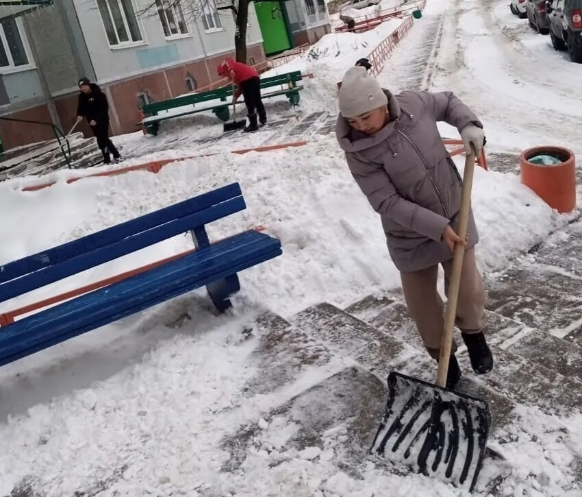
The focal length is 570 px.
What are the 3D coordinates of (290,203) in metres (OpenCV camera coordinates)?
(0.00, -0.44, 5.65)

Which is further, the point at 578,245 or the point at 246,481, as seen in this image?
the point at 578,245

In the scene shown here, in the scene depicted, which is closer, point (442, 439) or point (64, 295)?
point (442, 439)

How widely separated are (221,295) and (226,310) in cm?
13

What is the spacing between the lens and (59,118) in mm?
15758

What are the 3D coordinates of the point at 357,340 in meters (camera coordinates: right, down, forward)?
(0.43, 0.59, 3.63)

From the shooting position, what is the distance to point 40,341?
354 centimetres

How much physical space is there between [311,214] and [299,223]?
7.2 inches

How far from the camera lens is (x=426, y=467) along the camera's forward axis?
250 cm

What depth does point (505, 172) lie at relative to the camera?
6012 millimetres

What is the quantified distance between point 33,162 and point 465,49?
1226 cm

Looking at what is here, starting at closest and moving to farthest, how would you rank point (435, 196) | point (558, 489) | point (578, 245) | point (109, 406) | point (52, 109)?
point (558, 489), point (435, 196), point (109, 406), point (578, 245), point (52, 109)

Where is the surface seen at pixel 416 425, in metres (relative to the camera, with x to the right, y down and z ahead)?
(0.59, 0.82, 2.65)

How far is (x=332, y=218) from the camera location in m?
5.09

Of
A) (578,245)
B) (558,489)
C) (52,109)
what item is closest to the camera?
(558,489)

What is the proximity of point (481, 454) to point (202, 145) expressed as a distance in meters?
9.56

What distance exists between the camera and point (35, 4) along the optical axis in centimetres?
1374

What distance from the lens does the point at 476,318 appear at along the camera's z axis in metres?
2.90

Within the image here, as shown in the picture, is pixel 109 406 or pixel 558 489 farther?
pixel 109 406

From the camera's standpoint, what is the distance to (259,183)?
6426mm

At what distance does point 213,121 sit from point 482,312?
11304 millimetres

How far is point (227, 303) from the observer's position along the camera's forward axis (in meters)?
4.27

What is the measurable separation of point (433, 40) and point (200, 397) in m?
20.9
